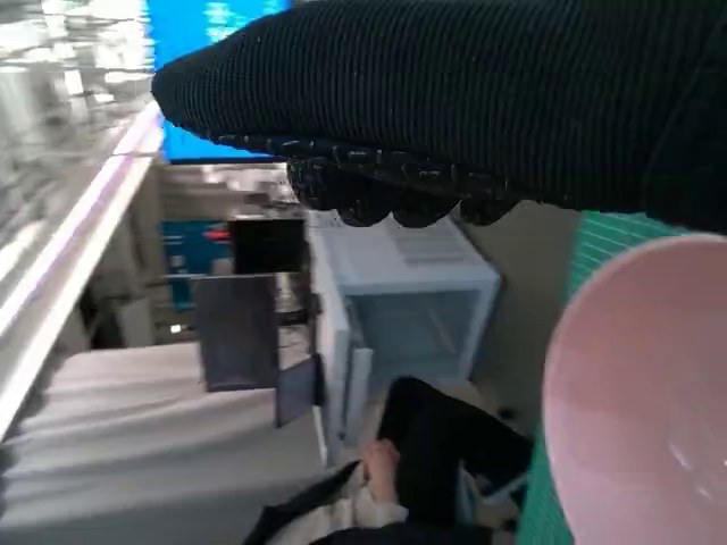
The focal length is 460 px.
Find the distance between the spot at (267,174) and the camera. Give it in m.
~4.189 m.
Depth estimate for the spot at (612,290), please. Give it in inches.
~8.6 in.
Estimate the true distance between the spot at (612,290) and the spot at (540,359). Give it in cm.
~153.4 cm.
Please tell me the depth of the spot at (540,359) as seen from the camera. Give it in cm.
~162.9 cm.
